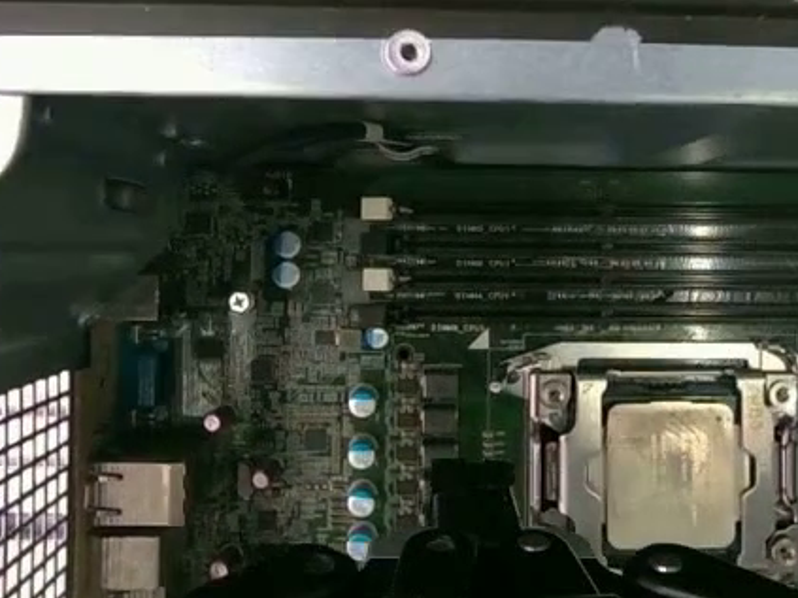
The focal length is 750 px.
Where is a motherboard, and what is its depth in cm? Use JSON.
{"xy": [757, 368], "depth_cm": 22.5}
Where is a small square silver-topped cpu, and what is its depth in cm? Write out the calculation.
Position in the image: (674, 472)
Endpoints: (604, 477), (740, 474)
Apparent span = √((740 − 604)² + (477 − 474)²) = 136 px
Actual span ≈ 4.1 cm
Distance from the camera = focal length × actual span ÷ apparent span = 750 × 4.1 ÷ 136 = 22.6 cm
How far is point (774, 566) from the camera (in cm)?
22.1
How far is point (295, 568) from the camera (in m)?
0.107
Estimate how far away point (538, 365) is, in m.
0.227
